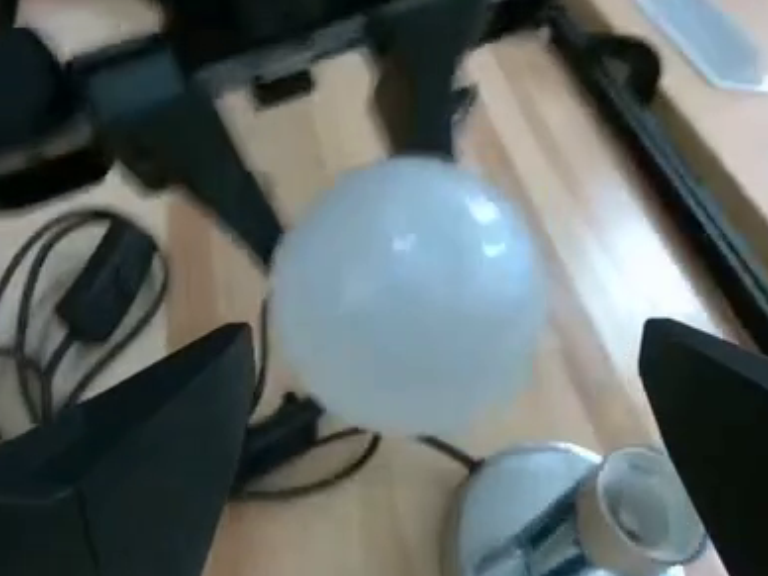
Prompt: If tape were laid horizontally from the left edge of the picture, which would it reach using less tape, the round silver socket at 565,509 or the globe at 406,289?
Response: the globe

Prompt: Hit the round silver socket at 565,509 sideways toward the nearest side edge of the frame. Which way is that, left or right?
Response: right

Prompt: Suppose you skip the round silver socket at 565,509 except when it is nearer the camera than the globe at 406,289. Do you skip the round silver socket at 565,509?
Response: yes

